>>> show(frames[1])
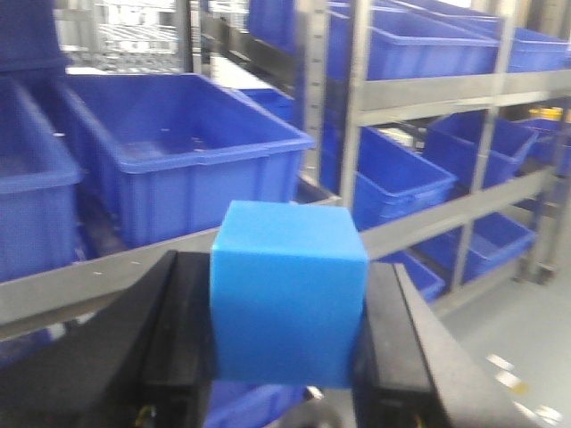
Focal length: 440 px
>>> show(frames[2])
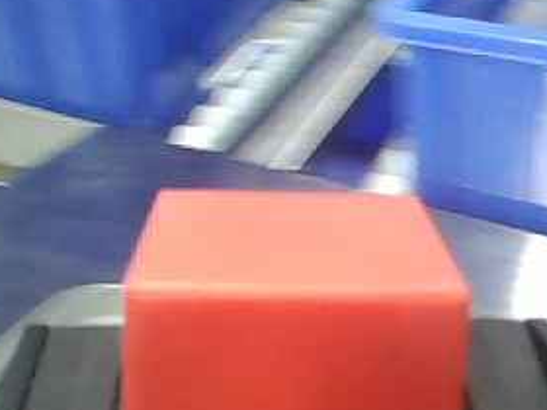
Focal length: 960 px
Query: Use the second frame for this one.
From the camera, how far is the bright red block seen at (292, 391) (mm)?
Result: Close to 99 mm.
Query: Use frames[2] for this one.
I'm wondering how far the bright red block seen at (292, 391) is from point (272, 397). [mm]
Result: approx 2 mm
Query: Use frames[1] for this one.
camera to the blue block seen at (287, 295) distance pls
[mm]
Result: Around 93 mm.
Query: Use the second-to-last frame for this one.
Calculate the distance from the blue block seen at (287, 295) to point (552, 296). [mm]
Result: That's roughly 2292 mm.
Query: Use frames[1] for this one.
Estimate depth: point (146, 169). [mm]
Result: Somewhere near 673 mm.
